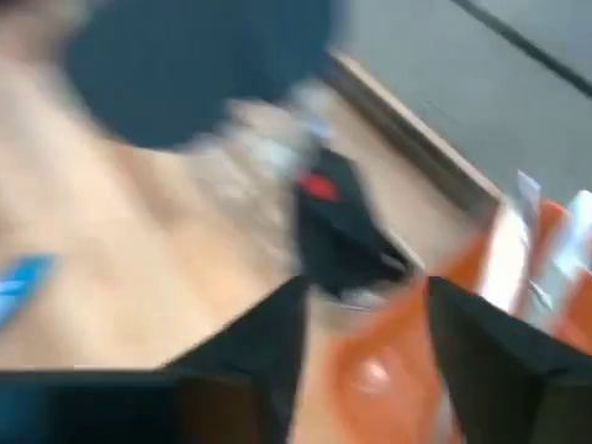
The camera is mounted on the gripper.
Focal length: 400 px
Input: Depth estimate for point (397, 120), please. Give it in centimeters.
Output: 37.2 centimeters
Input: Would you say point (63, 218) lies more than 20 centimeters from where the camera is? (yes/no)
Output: yes
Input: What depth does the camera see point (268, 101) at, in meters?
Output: 0.310 meters
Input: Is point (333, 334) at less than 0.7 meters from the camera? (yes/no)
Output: yes
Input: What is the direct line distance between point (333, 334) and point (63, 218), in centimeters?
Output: 24.3 centimeters
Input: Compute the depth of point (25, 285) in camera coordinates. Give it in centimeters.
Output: 32.4 centimeters
